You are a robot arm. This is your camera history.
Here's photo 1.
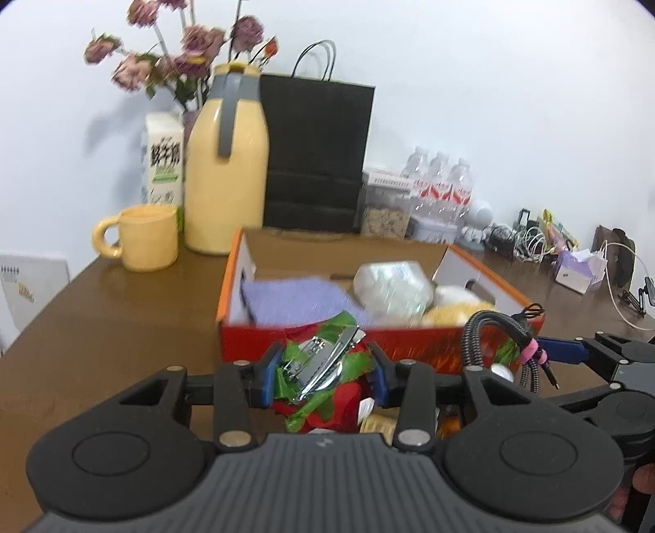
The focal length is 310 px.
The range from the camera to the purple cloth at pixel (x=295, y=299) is 30.4 centimeters.
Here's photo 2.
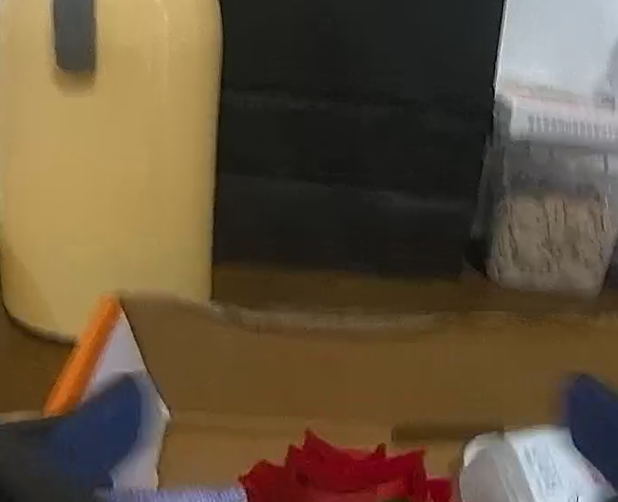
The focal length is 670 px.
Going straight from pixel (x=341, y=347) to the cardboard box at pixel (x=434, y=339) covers 4.2 centimeters.
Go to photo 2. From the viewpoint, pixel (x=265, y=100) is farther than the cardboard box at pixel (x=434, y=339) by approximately 17.1 centimeters.
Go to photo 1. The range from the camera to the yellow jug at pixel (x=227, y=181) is 43.2 centimeters.
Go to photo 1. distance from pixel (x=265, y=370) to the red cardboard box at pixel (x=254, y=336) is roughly 9.9 centimeters
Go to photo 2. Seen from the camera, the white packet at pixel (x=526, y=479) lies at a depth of 21.8 centimeters.
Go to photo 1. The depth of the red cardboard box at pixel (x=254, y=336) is 20.3 centimeters.
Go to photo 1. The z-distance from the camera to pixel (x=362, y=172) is 59.0 centimeters.
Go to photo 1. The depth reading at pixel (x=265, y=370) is 10.8 centimeters.
